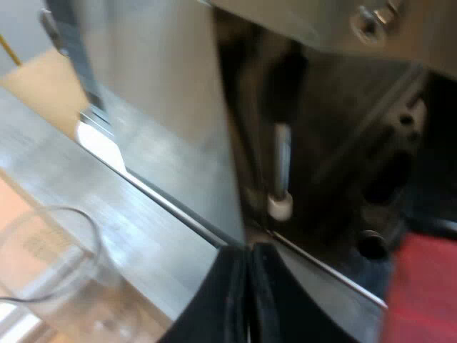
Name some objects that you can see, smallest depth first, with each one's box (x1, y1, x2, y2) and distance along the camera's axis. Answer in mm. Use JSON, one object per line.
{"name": "stainless steel machine", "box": [42, 0, 457, 306], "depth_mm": 228}
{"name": "clear plastic cup", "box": [0, 207, 141, 343], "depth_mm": 270}

